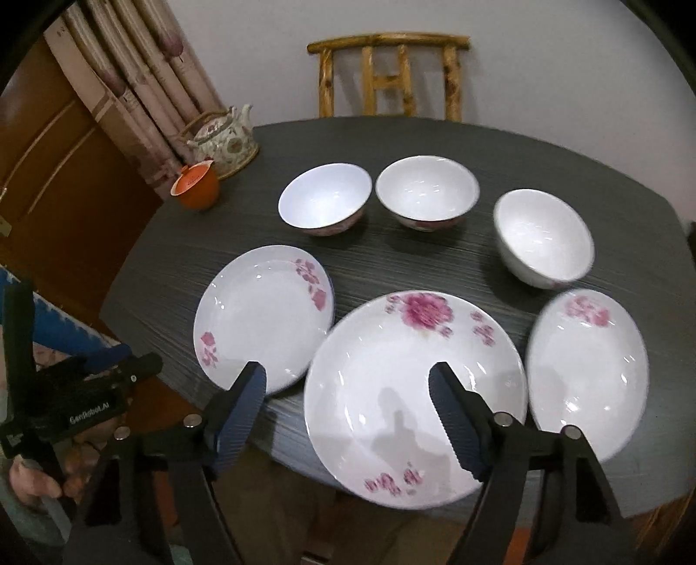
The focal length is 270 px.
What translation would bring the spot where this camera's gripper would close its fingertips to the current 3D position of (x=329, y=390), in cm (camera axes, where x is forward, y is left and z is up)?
(9.1, 1.7, -4.8)

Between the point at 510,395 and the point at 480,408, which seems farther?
the point at 510,395

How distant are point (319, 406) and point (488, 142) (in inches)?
18.07

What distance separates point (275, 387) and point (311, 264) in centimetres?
13.0

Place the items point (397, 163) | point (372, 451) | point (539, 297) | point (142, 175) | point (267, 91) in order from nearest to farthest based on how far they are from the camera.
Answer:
1. point (372, 451)
2. point (539, 297)
3. point (397, 163)
4. point (267, 91)
5. point (142, 175)

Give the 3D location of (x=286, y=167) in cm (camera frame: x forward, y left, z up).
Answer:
(42.5, 10.5, 21.8)

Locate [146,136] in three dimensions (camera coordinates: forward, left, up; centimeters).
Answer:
(58.8, 67.0, 51.9)

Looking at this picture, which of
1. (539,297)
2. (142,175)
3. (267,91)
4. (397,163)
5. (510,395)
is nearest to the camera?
(510,395)

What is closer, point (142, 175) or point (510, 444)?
point (510, 444)

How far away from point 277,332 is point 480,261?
231 mm

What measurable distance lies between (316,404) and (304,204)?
23.7 cm

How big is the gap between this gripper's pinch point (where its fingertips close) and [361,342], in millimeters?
108

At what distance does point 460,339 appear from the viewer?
221mm

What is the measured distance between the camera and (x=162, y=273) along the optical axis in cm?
37.9

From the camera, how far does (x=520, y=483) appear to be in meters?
0.044

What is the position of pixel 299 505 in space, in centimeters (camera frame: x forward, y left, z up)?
(62.4, 14.6, -66.2)

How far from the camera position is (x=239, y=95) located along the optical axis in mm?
706

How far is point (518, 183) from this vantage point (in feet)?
0.988

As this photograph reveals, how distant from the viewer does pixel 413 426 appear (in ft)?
0.668

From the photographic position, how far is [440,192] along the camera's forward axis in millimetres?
287

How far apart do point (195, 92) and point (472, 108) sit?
0.919 meters

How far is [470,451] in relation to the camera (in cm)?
6.6

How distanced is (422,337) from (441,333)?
0.060ft

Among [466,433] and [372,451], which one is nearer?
[466,433]

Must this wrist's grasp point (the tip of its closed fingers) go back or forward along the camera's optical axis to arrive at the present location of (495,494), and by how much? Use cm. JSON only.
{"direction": "back", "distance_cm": 8.6}

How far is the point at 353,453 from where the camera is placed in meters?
0.196

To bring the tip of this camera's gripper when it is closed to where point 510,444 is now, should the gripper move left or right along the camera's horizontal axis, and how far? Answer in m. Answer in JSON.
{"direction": "right", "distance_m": 0.046}
